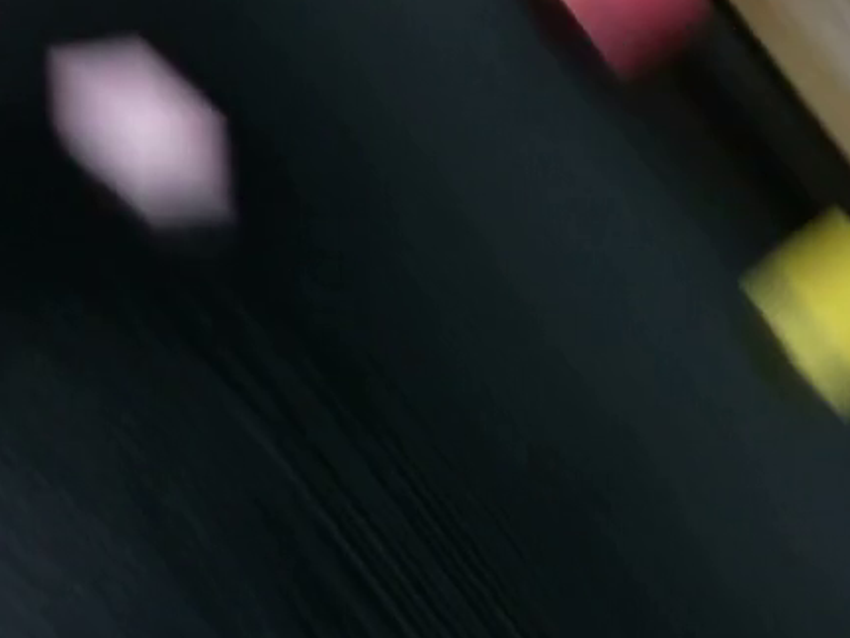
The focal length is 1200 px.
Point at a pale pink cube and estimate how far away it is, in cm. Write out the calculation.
Location: (133, 123)
Edge pixels: (57, 47), (231, 221)
Apparent size = √((231 - 57)² + (221 - 47)²) = 246 px
Actual size ≈ 10.0 cm
Distance from the camera = focal length × actual size / apparent size = 1200 × 10.0 / 246 = 48.8 cm
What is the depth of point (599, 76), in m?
0.51
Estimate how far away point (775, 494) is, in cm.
47.6
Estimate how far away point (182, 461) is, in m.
0.46
